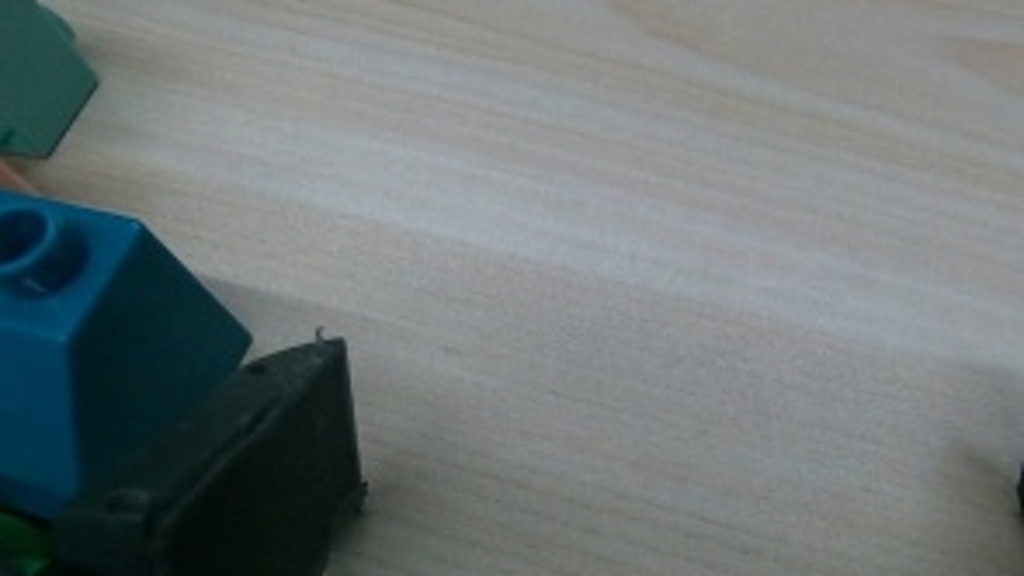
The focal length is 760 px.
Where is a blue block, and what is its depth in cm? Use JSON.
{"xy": [64, 338], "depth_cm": 7.7}
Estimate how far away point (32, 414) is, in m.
0.081
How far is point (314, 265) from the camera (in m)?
0.117
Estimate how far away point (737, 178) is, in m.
0.124
